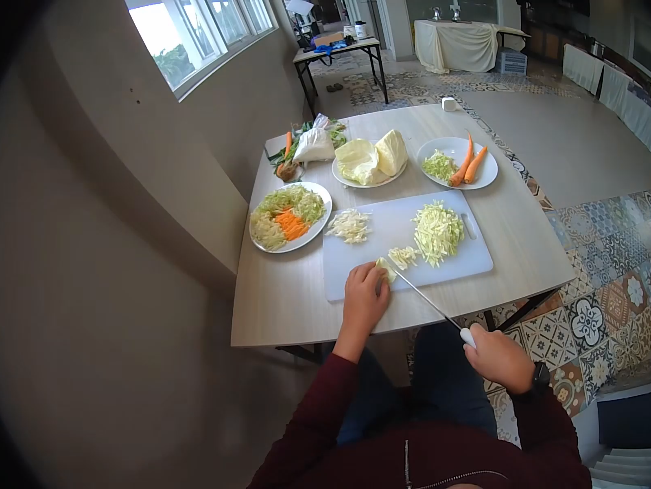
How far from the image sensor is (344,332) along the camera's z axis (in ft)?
1.387

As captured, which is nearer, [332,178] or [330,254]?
[330,254]

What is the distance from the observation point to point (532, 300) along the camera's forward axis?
1.682 ft

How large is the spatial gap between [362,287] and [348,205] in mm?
260

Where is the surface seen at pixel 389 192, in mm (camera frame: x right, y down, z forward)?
(164, -136, 624)

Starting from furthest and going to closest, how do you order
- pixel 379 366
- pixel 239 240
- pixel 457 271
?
pixel 239 240, pixel 379 366, pixel 457 271

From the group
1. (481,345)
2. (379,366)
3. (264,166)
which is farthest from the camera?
(264,166)

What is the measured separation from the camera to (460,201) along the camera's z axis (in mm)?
523

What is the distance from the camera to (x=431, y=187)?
22.98 inches

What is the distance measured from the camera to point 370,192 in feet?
2.078

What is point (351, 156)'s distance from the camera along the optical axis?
0.669m

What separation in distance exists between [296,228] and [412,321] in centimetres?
33.8

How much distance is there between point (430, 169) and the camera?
57.6cm

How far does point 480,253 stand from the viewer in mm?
444

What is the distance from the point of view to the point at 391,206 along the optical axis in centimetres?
57.4

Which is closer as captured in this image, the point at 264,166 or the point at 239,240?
the point at 239,240

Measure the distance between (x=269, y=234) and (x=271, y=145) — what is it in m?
0.494

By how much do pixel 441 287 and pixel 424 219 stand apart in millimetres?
153

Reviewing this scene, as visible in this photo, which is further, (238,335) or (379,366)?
(379,366)

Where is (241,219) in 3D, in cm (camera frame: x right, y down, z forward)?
(-24.6, -7.2, 70.2)

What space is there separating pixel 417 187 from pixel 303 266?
34.5 centimetres

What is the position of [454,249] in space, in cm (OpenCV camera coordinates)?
(25.9, 0.9, 45.9)

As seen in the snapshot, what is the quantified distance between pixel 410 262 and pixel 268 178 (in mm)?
534
